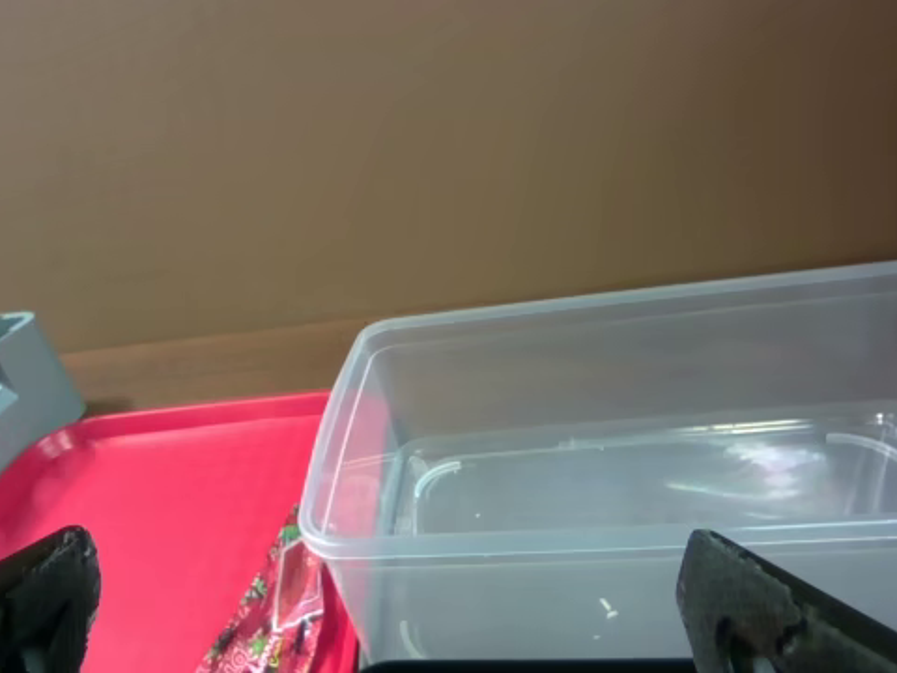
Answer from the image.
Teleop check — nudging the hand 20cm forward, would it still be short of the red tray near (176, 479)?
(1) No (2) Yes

(2) Yes

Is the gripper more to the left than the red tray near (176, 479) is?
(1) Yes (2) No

(2) No

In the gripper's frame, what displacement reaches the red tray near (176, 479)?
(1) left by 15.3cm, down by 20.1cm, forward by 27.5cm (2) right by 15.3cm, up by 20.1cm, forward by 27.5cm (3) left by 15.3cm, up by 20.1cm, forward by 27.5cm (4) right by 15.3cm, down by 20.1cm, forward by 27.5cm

(1) left by 15.3cm, down by 20.1cm, forward by 27.5cm

